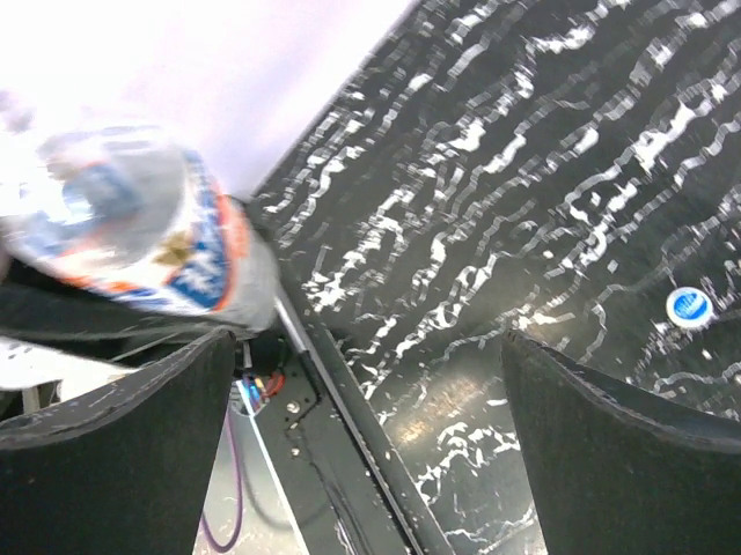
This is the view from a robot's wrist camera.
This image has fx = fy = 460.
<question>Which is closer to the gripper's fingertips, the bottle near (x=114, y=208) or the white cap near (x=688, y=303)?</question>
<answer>Should be the bottle.</answer>
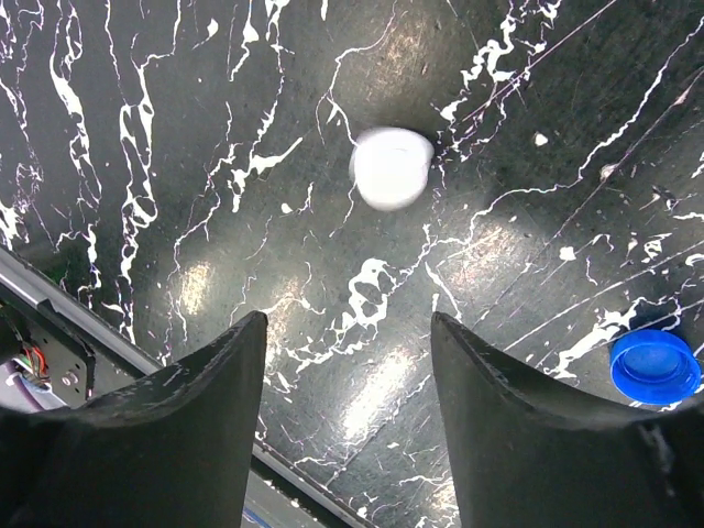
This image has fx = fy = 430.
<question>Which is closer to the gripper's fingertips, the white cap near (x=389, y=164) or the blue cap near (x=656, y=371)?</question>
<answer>Should be the white cap.</answer>
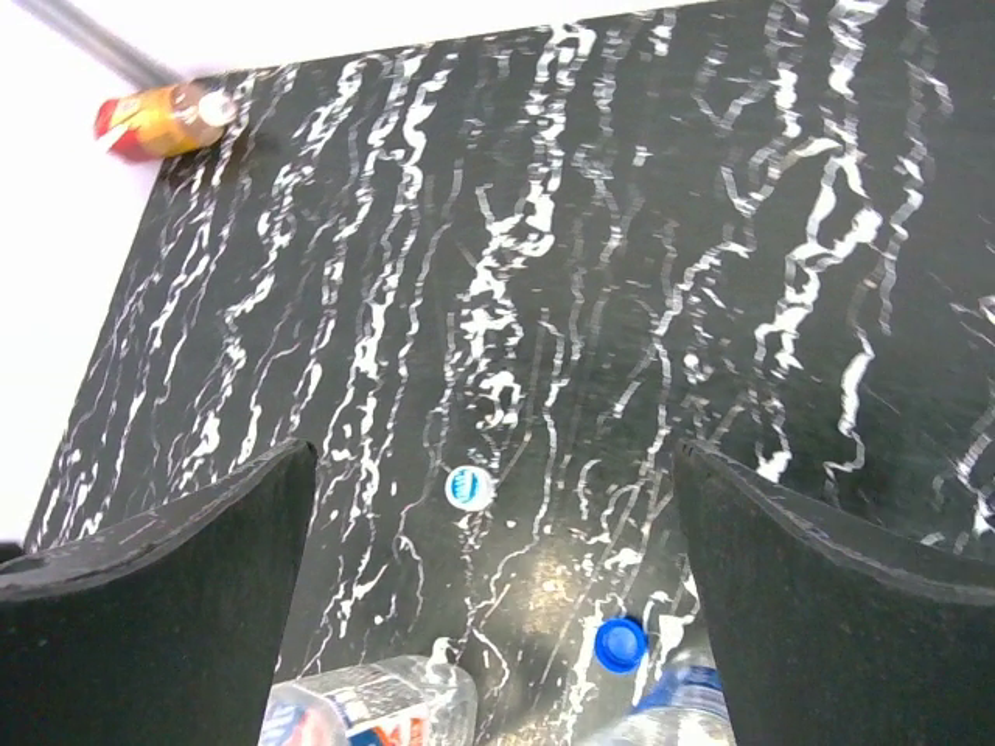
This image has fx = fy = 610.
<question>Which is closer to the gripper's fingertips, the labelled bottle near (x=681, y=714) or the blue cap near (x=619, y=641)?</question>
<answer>Should be the labelled bottle.</answer>
